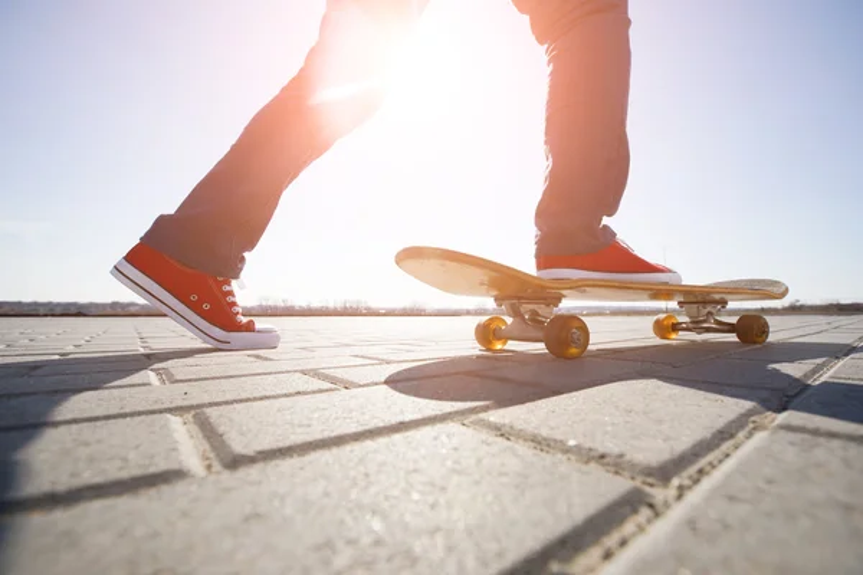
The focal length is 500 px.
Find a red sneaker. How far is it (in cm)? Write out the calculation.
Position in the image: (193, 299)
Edge pixels: (121, 259), (275, 347)
Size in the image = sqrt((275 - 121)**2 + (347 - 259)**2) = 177 px
Real size ~ 26.0 cm
Distance = focal length * real size / size in the image = 500 * 26.0 / 177 = 73.4 cm
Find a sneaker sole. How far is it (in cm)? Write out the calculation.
Position in the image: (189, 315)
Edge pixels: (111, 272), (272, 348)
Size in the image = sqrt((272 - 111)**2 + (348 - 272)**2) = 178 px
Real size ~ 26.1 cm
Distance = focal length * real size / size in the image = 500 * 26.1 / 178 = 73.3 cm
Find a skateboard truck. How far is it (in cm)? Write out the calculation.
Position in the image: (711, 322)
Edge pixels: (655, 319), (768, 327)
Size in the image = sqrt((768 - 655)**2 + (327 - 319)**2) = 113 px
Real size ~ 22.4 cm
Distance = focal length * real size / size in the image = 500 * 22.4 / 113 = 99.1 cm
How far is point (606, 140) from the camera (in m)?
0.72
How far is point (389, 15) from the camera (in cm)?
77.4
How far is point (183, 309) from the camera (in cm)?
72.4
